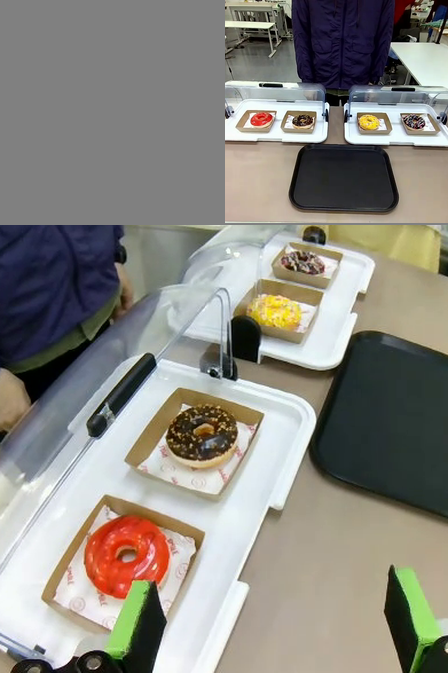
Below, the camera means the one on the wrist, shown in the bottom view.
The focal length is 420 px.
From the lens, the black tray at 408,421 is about 57.9 centimetres away.
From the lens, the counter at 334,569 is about 44.2 centimetres away.
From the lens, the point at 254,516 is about 47.8 centimetres away.
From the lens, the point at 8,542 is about 27.3 centimetres away.
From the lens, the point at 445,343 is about 70.8 centimetres away.
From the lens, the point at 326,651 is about 38.4 centimetres away.
